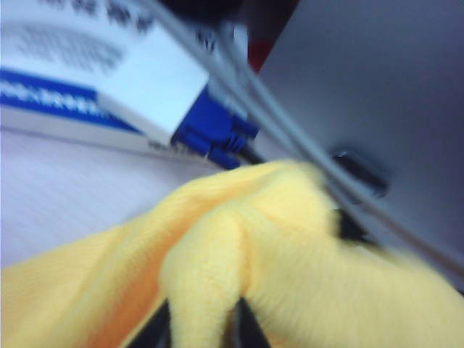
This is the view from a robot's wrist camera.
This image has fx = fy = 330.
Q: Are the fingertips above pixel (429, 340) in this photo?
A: yes
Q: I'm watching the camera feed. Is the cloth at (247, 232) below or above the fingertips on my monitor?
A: above
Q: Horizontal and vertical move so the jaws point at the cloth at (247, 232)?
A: 1.2 cm to the right / 0.1 cm up
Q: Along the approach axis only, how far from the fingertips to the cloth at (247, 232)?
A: 2.8 cm
